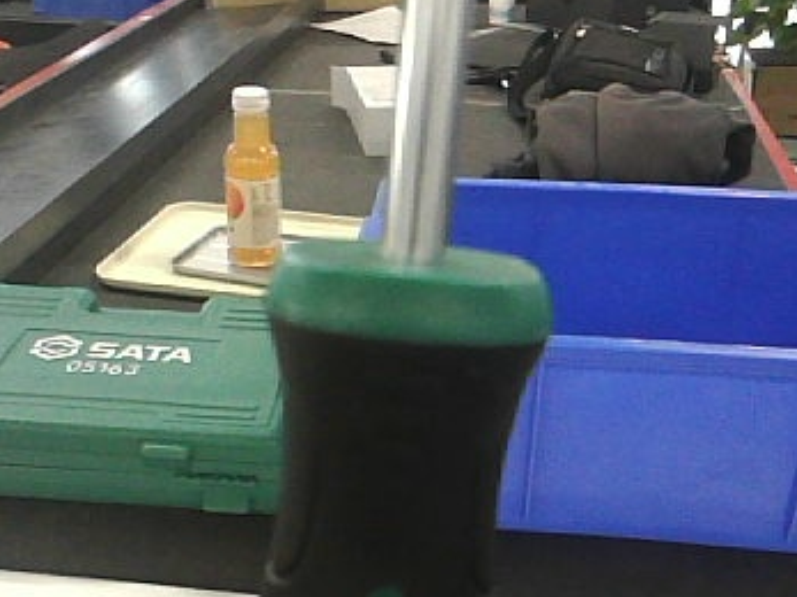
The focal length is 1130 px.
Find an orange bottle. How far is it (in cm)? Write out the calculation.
Location: (249, 177)
Opposite edges: (248, 85), (256, 269)
Size in pixels = sqrt((256 - 248)**2 + (269 - 85)**2) = 184 px
Actual size ~ 20.1 cm
Distance from the camera = focal length * actual size / size in pixels = 1130 * 20.1 / 184 = 123.4 cm
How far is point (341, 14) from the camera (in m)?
2.626
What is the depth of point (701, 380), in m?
0.771
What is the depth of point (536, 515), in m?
0.845
